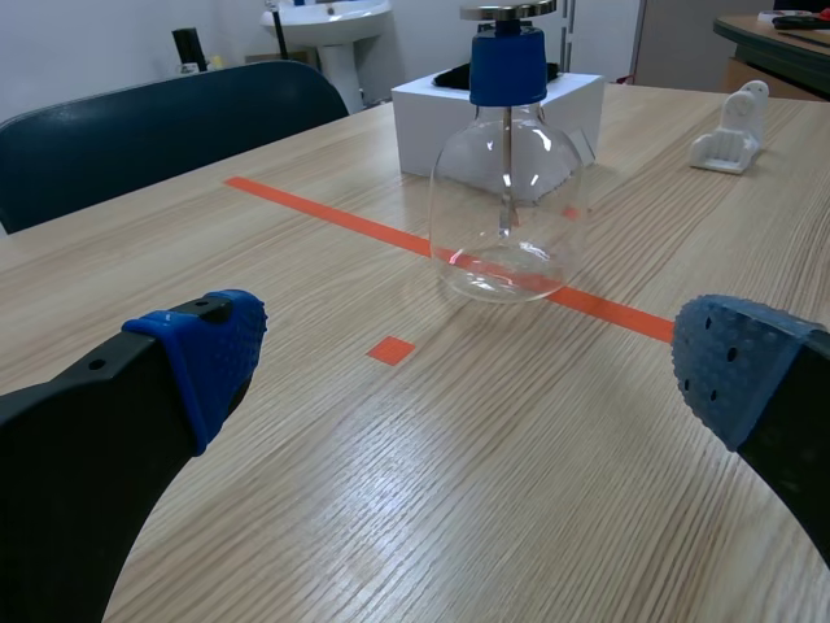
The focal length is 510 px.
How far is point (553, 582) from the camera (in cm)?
17.2
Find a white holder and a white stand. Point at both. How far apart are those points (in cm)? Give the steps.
White holder: pixel (728, 149), depth ~ 45.0 cm
White stand: pixel (335, 57), depth ~ 223.8 cm
Gap across the image ~ 119.9 cm
Depth gap = 223.8 - 45.0 = 178.8 cm
Total distance = sqrt(gap across the image**2 + depth gap**2) = sqrt(119.9**2 + 178.8**2) = 215.3 cm
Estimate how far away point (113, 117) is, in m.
0.528
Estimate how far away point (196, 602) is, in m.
0.174
